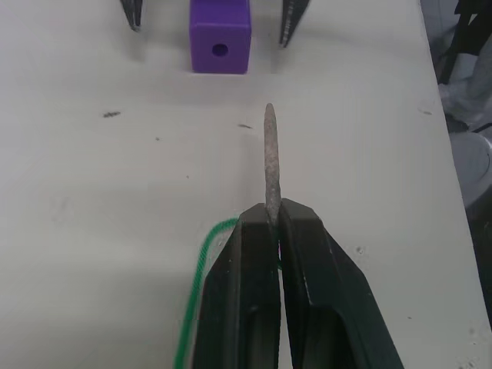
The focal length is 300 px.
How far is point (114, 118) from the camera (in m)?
0.14
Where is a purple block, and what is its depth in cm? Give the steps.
Position in the image: (219, 22)
Opposite edges: (190, 36), (250, 36)
Size in pixels = 250 - 190 = 60 px
Real size: about 2.8 cm
Depth = focal length * real size / size in pixels = 300 * 2.8 / 60 = 14.0 cm
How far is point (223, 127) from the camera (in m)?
0.14
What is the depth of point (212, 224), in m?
0.12
